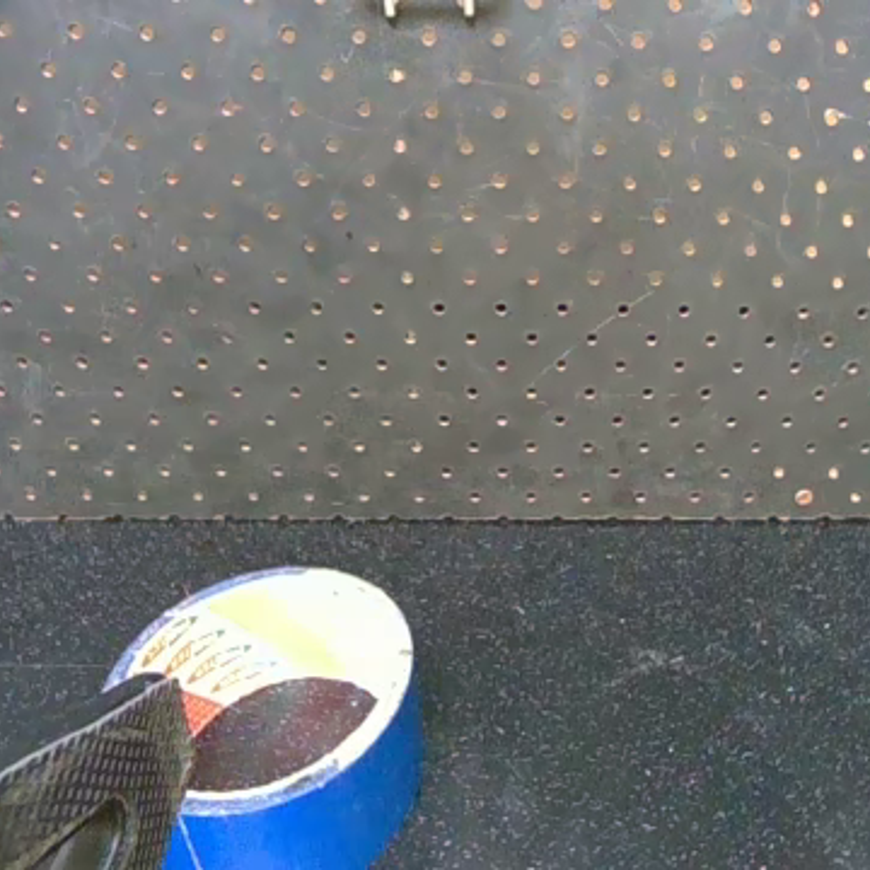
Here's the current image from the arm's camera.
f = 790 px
For the pegboard at <264, 257> versus the tape roll at <281, 648>, the item nearer the tool tip is the tape roll.
